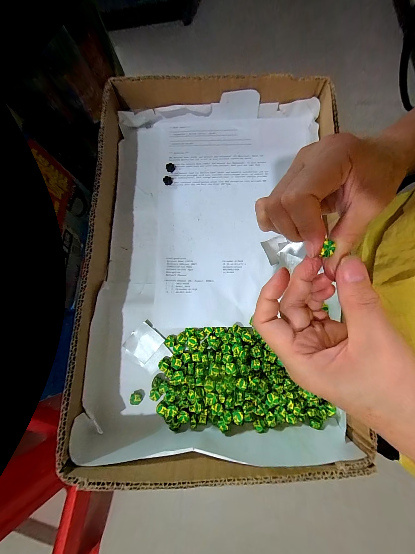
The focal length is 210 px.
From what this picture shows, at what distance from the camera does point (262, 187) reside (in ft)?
0.953

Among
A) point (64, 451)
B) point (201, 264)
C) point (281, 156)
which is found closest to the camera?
point (64, 451)

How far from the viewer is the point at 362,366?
0.117 metres

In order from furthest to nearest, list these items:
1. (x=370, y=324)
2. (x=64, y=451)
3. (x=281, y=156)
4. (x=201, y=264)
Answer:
1. (x=281, y=156)
2. (x=201, y=264)
3. (x=64, y=451)
4. (x=370, y=324)

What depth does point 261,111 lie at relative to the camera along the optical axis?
0.984 feet

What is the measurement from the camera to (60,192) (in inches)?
16.63

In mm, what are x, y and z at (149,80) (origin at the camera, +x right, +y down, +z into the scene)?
(-74, -250, 268)

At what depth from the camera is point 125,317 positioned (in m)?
0.256

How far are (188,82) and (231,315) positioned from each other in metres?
0.303

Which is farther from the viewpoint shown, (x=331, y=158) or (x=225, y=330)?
(x=225, y=330)

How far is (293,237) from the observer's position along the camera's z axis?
0.495 ft

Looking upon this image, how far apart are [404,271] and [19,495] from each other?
659mm

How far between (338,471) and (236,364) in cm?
11.9

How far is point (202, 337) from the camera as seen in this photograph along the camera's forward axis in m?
0.247

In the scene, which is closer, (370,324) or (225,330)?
(370,324)

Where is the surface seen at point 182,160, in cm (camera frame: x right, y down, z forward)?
(-3.6, -16.9, 30.6)

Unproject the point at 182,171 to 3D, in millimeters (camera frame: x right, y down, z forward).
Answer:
(-35, -151, 302)

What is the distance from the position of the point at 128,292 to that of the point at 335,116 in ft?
1.095

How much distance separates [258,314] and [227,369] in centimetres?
10.0

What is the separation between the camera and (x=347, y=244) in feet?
0.458

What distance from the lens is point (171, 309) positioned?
253mm

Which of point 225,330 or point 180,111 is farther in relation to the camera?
point 180,111

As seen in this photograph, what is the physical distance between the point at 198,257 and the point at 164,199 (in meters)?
0.095
